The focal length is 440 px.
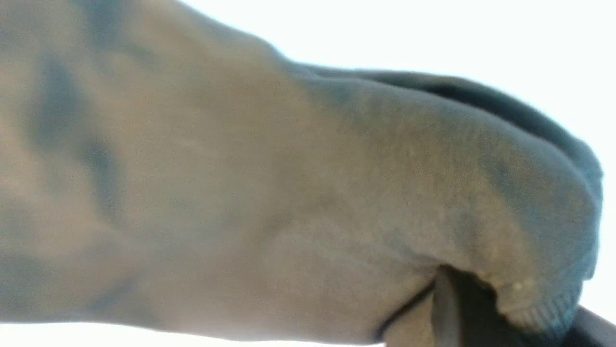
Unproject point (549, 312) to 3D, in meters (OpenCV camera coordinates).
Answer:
(0.045, 0.025, 0.086)

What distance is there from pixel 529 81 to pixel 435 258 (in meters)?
0.127

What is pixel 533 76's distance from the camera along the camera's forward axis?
0.197 meters

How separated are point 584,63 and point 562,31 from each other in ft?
0.058

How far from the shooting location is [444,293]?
3.68 inches

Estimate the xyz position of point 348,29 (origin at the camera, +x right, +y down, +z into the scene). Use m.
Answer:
(0.014, -0.069, 0.199)

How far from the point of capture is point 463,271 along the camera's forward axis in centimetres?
10.1

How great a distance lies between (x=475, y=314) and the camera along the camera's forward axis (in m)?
0.085

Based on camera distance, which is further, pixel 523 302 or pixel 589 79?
pixel 589 79

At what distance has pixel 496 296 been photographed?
0.304 feet

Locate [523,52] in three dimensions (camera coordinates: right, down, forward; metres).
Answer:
(0.091, -0.057, 0.194)

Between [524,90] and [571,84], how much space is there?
0.020 meters

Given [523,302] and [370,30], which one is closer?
[523,302]

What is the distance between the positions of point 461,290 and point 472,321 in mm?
11

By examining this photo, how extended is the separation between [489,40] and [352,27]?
0.199ft

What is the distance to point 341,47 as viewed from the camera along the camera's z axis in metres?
0.202

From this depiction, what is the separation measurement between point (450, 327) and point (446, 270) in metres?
0.022

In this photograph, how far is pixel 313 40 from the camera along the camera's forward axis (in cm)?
20.2

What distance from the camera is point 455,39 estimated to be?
0.641ft

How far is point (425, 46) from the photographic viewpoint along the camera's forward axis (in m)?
0.198
